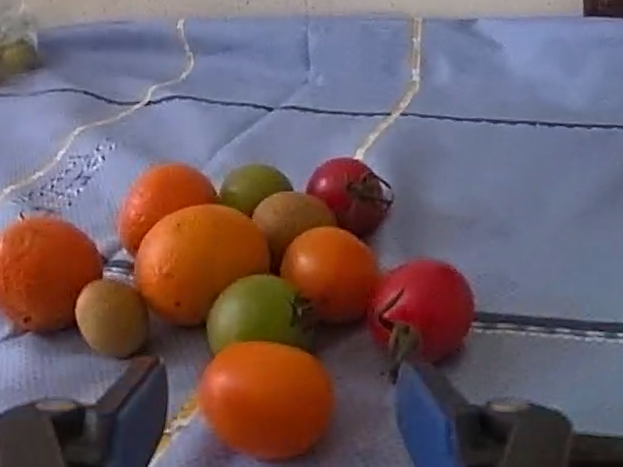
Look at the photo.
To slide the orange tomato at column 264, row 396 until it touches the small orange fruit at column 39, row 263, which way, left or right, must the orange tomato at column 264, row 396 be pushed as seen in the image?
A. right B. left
B
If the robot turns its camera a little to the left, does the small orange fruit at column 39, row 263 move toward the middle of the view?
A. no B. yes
B
